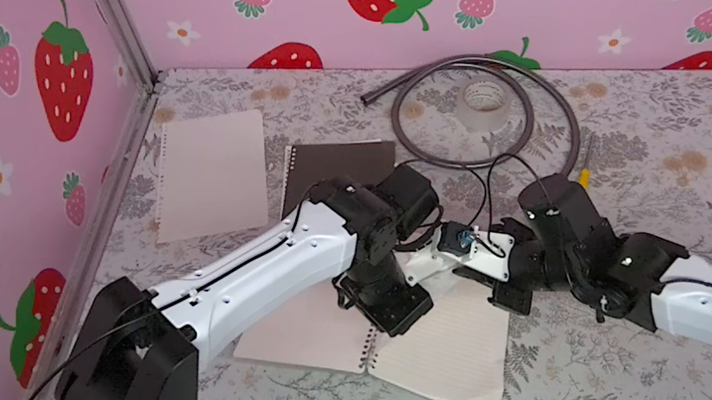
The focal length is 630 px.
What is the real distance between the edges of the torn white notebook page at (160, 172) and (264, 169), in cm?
18.0
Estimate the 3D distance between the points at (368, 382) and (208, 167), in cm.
47.2
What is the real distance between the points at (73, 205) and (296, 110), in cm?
40.2
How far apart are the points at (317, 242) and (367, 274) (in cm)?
13.7
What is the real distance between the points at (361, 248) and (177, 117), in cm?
70.8
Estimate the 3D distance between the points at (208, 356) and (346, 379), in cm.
44.2
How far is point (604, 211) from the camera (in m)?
1.058
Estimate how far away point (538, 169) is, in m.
1.100
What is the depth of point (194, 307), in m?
0.470
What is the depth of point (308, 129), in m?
1.156
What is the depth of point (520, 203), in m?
0.652
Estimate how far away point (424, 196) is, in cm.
70.0
